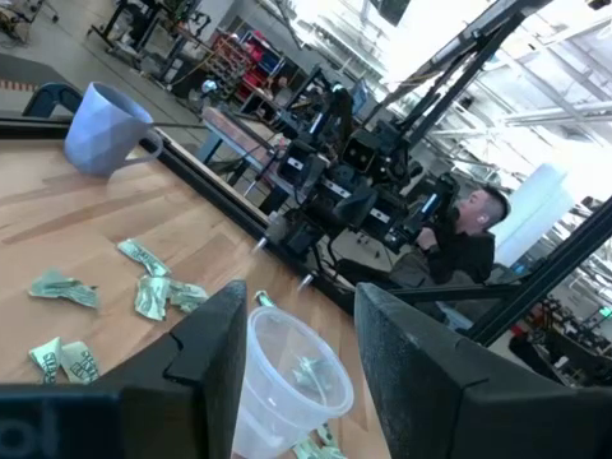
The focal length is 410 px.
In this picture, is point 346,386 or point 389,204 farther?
point 389,204

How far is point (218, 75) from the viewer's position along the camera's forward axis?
4584mm

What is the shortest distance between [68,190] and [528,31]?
4215mm

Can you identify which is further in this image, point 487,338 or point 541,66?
point 541,66

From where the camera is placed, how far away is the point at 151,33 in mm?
4409

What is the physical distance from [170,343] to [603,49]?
419.7 centimetres

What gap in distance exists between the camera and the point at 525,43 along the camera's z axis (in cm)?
378.8

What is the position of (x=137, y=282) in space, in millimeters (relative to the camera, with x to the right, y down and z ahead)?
(-171, 53, 403)

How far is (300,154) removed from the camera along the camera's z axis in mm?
617

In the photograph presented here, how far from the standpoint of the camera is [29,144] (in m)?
0.476

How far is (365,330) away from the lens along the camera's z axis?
0.099 metres

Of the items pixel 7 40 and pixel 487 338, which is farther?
pixel 7 40

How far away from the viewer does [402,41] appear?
4.443 meters

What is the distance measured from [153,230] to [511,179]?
4712 mm

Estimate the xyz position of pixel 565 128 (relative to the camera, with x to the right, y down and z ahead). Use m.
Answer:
(2.555, -1.004, 4.307)

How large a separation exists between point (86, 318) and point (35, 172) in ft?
0.712

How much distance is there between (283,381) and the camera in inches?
11.60
